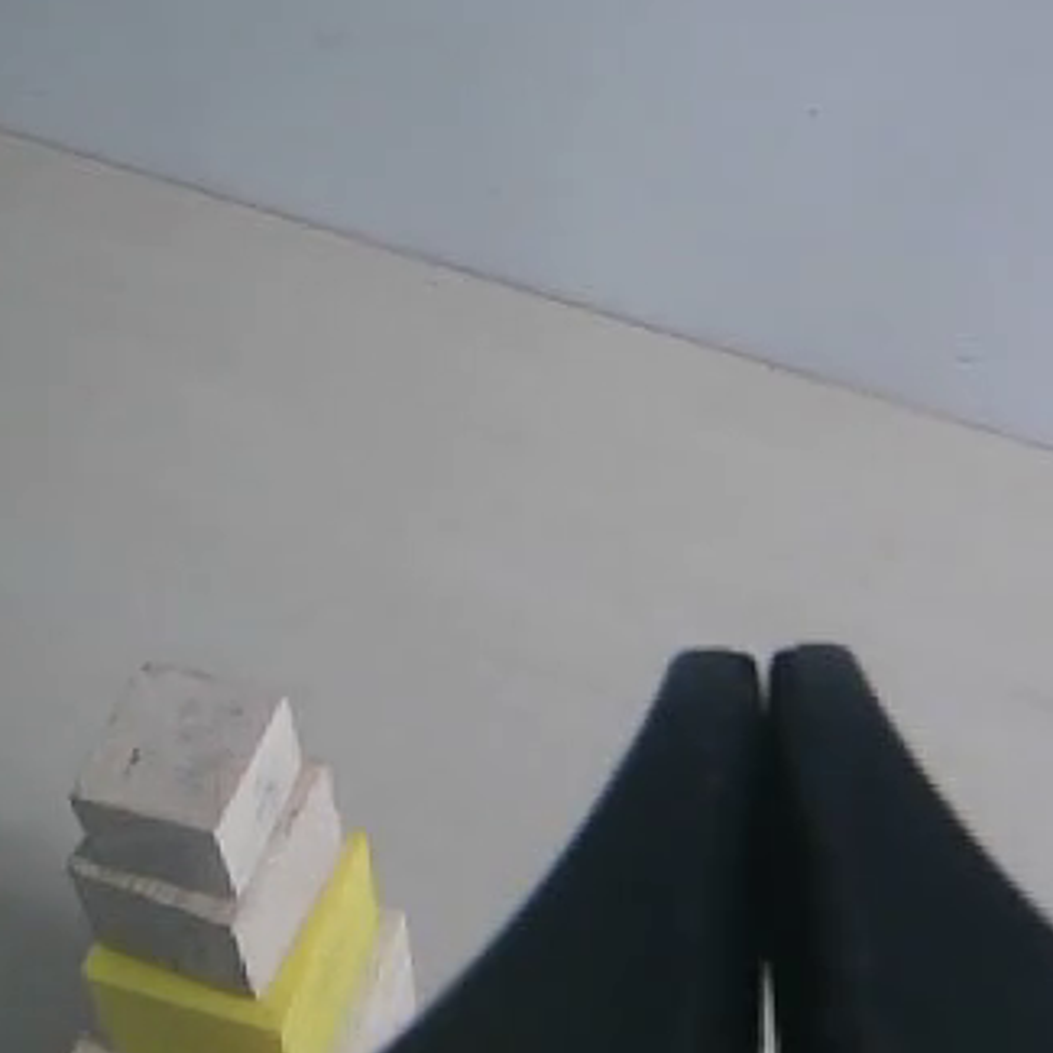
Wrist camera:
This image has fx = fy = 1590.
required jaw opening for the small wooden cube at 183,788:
5.1 cm
